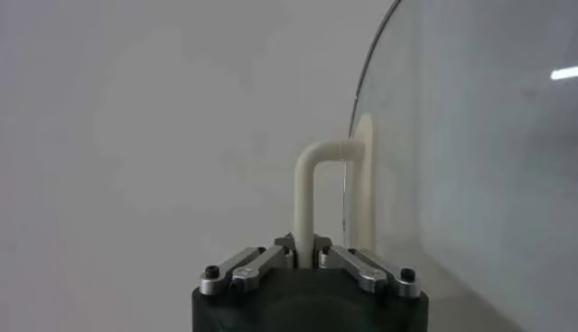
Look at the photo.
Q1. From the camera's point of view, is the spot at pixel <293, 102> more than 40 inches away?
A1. nope

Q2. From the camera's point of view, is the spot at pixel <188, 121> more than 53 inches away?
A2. nope

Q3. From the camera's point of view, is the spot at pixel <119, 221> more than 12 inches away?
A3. yep

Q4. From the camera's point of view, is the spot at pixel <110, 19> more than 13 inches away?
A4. yep

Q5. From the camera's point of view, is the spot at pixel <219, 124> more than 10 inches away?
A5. yep

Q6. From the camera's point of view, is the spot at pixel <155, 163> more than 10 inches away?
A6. yep

